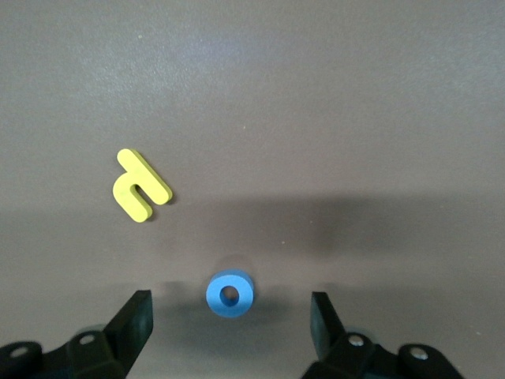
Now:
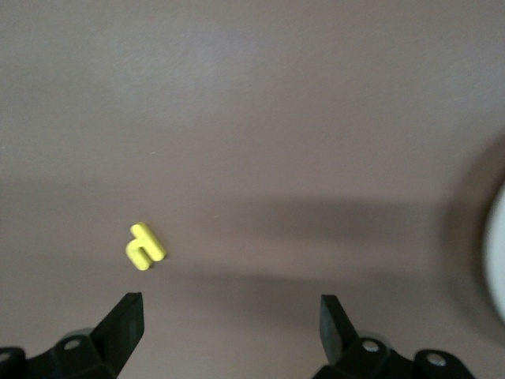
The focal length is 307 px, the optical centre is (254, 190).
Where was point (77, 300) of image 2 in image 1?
[49, 279]
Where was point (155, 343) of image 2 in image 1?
[166, 332]
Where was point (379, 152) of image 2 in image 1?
out of view
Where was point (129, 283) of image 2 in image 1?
[121, 246]
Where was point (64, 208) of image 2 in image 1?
[17, 142]
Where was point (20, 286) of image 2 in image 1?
out of view
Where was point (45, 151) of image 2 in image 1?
out of view
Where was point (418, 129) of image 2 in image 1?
out of view
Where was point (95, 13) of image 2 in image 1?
out of view
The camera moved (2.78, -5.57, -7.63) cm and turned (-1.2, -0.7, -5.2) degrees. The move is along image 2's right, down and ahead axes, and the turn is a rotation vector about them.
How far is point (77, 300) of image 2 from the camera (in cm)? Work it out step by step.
Match in image 1: (49, 279)
Lens distortion: small
Corrected for the turn = (49, 279) rotated by (1.2, 0.7, 5.2) degrees = (49, 253)
Disparity in y = 253 - 300 = -47 px
Pixels from centre = 253 - 190 = 63 px
Depth = (focal length * move down - pixels from centre * move ahead) / disparity = (307 * (-5.57) - 63 * (-7.63)) / (-47) = (-1709.99 - (-480.69)) / (-47) = -1229.3 / (-47) = 26.2 cm
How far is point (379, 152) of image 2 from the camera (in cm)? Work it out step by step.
Match in image 1: out of view, so can't triangulate
Depth by eye ≈ 22.4 cm
